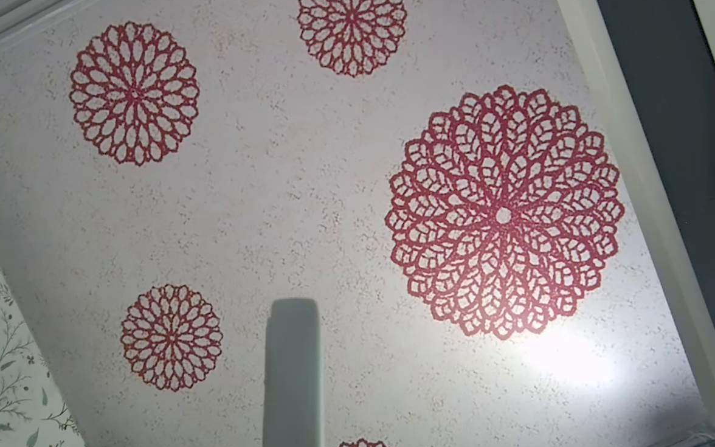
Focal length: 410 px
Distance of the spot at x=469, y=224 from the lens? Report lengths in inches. Roughly 27.8 inches
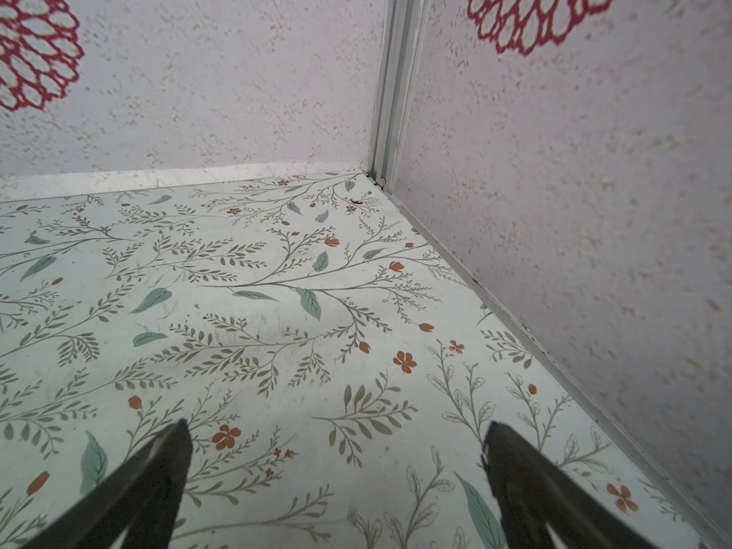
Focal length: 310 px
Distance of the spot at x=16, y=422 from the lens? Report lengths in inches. Roughly 6.4 inches
